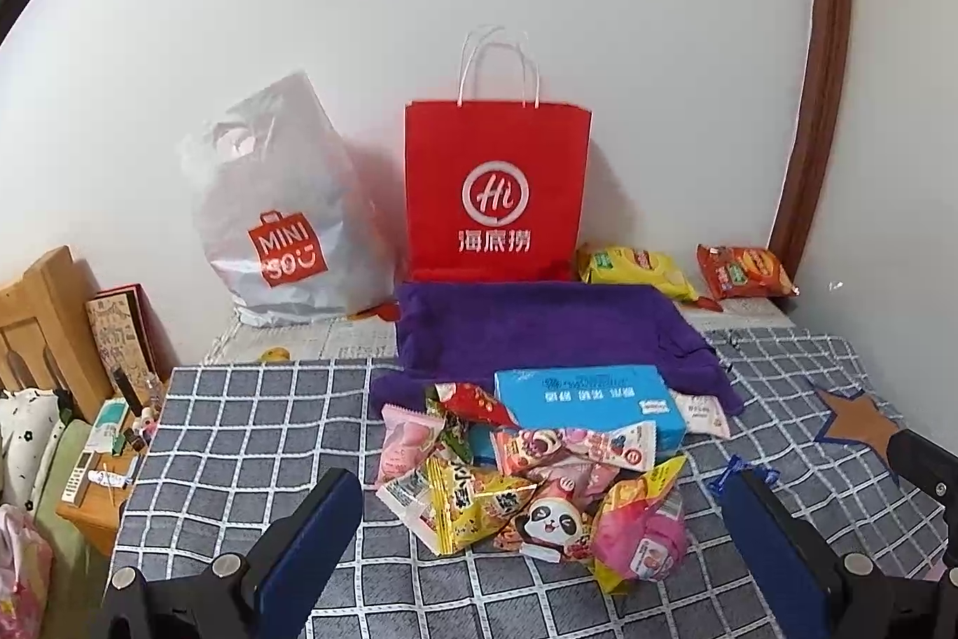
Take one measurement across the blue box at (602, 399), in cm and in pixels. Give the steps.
Physical size ≈ 16.5 cm
Opposite edges: (495, 379), (680, 414)
Size in the image = √((680 − 495)² + (414 − 379)²) = 188 px
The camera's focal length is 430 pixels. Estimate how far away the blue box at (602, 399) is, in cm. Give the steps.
Depth = focal length × physical size / size in the image = 430 × 16.5 / 188 = 37.7 cm
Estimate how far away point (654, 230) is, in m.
0.724
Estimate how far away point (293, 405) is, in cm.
39.2
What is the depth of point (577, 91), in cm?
56.1
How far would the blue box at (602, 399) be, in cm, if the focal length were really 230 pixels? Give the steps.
Depth = focal length × physical size / size in the image = 230 × 16.5 / 188 = 20.2 cm
